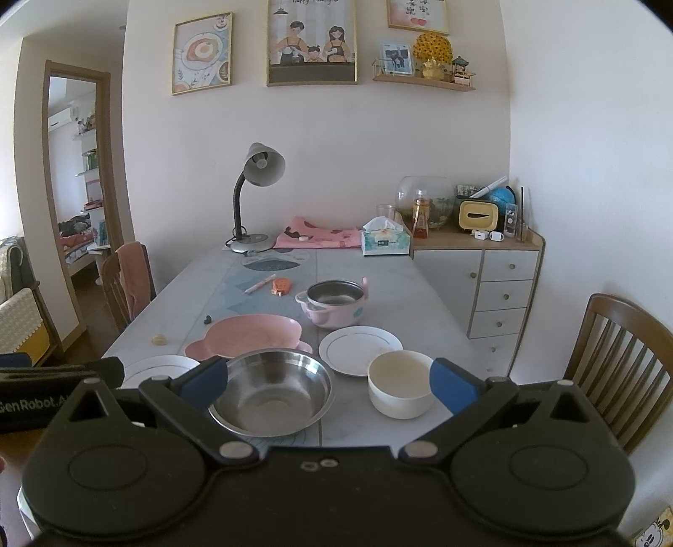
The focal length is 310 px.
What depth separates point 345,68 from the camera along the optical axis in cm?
108.1

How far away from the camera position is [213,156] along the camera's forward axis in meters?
1.227

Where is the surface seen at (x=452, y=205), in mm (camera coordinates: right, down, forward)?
(535, -352, 1264)

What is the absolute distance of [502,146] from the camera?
1224mm

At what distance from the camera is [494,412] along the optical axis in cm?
6.6

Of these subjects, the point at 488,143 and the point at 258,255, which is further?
the point at 488,143

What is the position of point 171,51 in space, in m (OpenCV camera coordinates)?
(-0.723, -1.072, 0.985)

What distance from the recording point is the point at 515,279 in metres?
1.140

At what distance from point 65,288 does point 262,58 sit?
6.864ft

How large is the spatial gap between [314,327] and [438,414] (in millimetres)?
332

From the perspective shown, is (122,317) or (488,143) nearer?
(122,317)

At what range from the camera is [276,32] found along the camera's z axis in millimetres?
991

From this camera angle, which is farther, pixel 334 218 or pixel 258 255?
pixel 334 218

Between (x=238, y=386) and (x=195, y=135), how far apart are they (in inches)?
46.53

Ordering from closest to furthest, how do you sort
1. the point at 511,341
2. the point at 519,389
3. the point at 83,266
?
the point at 519,389 < the point at 511,341 < the point at 83,266

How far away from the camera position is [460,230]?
1.256 meters

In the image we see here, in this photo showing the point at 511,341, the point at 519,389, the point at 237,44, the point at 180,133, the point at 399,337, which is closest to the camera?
the point at 519,389

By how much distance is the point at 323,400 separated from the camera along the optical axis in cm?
43.4

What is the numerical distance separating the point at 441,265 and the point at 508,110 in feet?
2.906

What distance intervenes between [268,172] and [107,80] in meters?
2.533

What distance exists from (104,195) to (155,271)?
1.667 m

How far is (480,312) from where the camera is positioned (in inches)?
47.18

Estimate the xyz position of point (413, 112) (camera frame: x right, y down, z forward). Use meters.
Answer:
(0.360, -0.754, 1.174)
